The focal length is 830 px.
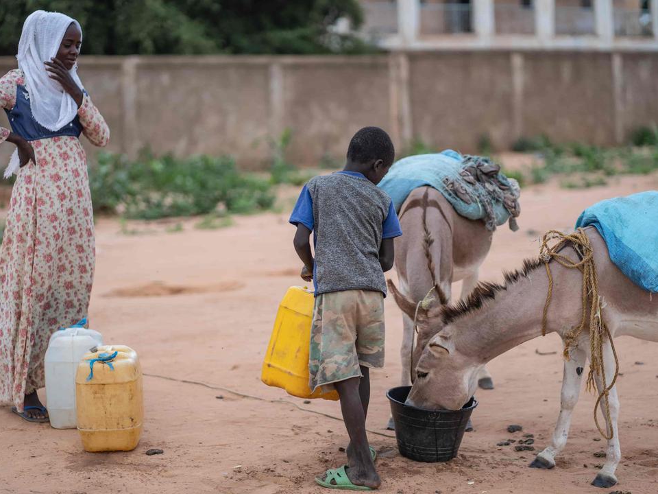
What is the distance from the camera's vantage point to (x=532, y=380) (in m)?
5.77

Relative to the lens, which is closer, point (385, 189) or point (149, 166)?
point (385, 189)

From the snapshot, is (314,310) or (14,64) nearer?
(314,310)

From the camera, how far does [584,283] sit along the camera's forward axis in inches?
152

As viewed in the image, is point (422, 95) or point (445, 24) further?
point (445, 24)

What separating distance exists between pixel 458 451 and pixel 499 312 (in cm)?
93

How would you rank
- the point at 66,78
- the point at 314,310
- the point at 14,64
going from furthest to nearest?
the point at 14,64
the point at 66,78
the point at 314,310

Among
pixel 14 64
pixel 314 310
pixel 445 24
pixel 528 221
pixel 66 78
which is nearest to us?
pixel 314 310

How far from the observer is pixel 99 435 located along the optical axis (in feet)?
14.2

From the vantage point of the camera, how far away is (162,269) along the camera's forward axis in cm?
944

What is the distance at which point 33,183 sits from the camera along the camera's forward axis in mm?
4760

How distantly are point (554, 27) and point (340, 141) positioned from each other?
20375 mm

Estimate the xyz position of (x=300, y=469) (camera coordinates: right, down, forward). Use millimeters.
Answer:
(-144, 1129, 4192)

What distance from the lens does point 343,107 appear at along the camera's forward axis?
18358 mm

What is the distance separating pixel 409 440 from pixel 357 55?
61.4ft

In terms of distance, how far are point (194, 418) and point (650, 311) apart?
8.82 feet

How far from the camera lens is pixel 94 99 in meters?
16.5

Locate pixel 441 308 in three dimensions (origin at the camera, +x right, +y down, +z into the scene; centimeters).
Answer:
(56, 30, 408)

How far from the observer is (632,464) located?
13.9ft

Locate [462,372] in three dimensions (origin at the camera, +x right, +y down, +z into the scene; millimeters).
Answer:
(646, 606, 3996)

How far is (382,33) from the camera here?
107 feet

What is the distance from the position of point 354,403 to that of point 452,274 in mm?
1699

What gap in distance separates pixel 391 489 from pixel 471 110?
16.4m
